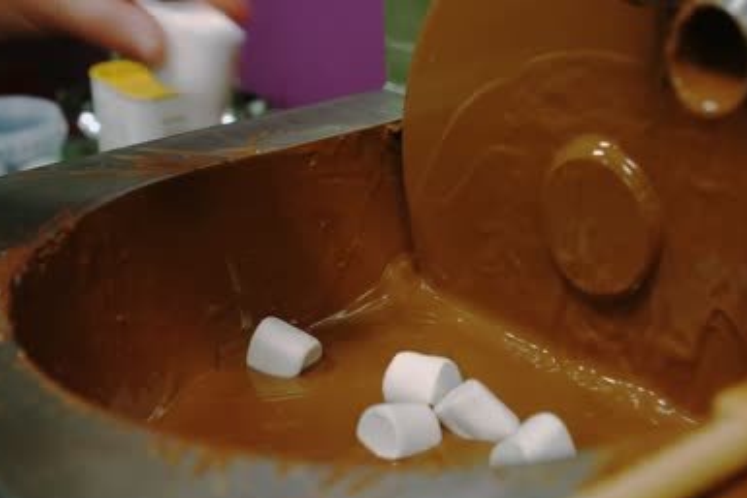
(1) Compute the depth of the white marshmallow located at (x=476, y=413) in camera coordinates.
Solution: ~22.4 inches
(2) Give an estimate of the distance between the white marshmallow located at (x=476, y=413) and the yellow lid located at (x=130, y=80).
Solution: ~11.7 inches
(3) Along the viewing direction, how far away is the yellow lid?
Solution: ~30.2 inches
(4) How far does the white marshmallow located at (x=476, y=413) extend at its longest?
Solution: ~1.2 inches
